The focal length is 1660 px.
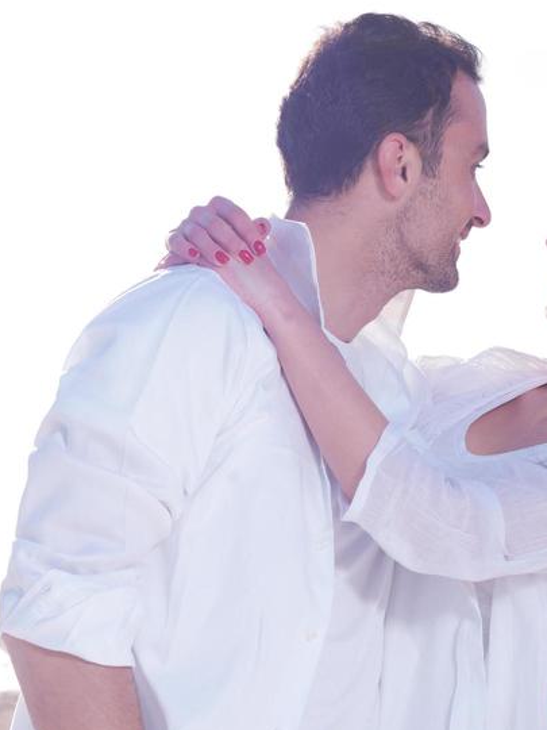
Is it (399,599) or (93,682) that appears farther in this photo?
(399,599)

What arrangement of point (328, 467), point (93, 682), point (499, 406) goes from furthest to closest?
point (499, 406) > point (328, 467) > point (93, 682)

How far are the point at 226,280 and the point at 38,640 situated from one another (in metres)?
0.72

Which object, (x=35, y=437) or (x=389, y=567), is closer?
(x=35, y=437)

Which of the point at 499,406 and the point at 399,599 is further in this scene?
the point at 499,406

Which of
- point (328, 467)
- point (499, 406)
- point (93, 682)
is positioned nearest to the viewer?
point (93, 682)

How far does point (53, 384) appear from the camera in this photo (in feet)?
8.82

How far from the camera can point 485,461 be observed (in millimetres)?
3717

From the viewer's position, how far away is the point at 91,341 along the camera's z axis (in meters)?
2.67

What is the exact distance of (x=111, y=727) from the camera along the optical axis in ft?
8.53

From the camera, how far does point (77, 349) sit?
269cm

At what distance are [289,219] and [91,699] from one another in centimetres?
110

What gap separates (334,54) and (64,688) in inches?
54.2

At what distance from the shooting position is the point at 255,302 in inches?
115

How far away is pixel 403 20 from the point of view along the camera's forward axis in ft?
10.8

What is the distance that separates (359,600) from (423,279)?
0.67m

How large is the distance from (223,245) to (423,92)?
564mm

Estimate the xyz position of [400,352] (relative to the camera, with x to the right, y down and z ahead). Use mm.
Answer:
(293, -30, 3833)

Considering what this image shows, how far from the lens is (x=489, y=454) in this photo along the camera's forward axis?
396cm

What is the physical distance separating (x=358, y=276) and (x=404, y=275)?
4.3 inches

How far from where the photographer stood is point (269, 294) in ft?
9.66

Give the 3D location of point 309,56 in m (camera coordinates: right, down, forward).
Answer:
(0.07, -0.63, 3.35)

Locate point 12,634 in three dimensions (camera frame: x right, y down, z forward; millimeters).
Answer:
(-398, 412, 2597)
